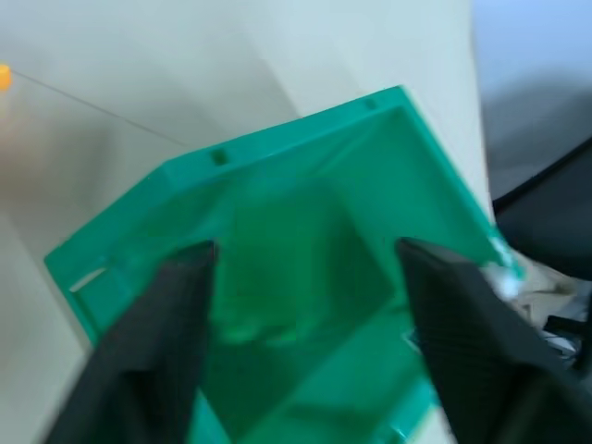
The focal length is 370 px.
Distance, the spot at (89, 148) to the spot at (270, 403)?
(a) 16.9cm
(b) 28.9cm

a

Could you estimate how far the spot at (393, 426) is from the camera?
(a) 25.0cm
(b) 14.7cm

b

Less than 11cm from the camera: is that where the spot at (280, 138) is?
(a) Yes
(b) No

b

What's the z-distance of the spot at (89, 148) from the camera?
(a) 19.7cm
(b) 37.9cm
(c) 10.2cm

a

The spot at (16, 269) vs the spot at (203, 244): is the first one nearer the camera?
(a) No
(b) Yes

a

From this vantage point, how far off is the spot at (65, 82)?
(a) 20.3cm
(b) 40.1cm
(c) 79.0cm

a

